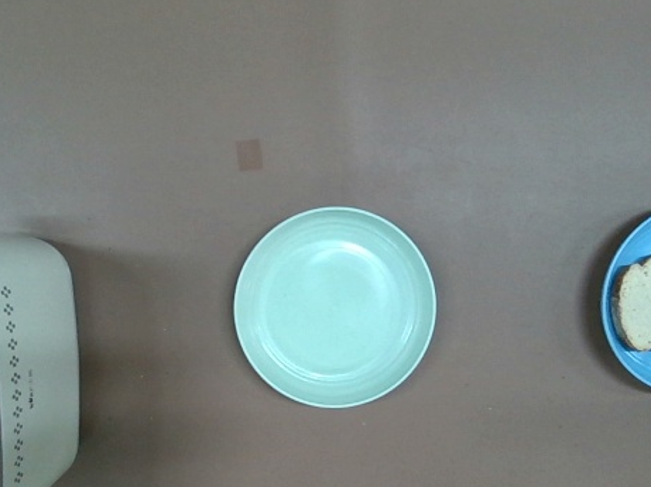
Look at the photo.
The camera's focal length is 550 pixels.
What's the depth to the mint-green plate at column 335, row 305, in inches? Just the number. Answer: 21.9
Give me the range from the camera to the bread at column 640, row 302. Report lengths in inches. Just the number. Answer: 21.7
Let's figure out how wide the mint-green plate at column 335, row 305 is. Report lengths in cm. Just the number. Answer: 20.1
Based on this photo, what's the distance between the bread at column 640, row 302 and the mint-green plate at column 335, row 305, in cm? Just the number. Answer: 31.0
